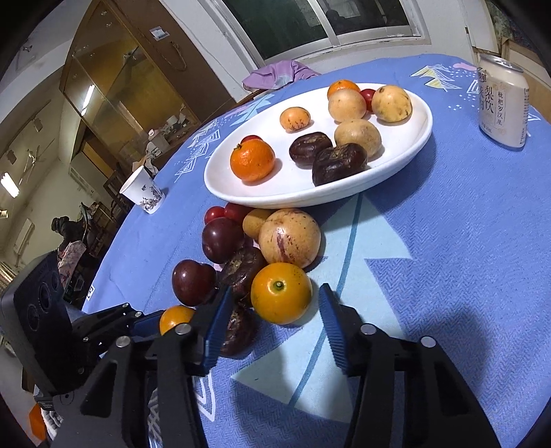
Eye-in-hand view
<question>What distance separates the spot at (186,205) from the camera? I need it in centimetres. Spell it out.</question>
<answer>Thirty-one centimetres</answer>
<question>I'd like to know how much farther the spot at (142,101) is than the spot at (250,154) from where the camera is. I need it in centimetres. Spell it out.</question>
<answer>Ninety-five centimetres</answer>
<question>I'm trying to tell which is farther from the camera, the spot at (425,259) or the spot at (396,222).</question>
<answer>The spot at (396,222)</answer>
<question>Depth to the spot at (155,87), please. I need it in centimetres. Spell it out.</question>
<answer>Ninety-eight centimetres</answer>
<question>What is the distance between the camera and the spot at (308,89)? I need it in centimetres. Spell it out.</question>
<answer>Thirty-seven centimetres</answer>
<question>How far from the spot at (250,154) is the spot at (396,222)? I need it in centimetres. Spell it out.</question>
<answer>Fourteen centimetres</answer>
